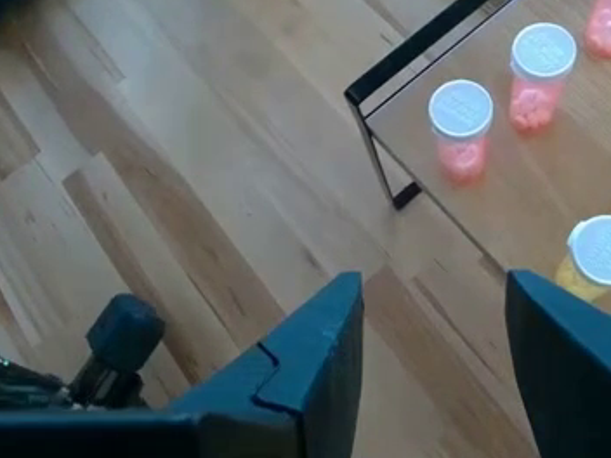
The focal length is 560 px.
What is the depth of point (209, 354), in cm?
43.0
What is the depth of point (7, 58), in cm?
55.5
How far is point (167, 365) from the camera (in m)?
0.431
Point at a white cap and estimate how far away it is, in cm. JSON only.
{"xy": [604, 242], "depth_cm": 20.9}
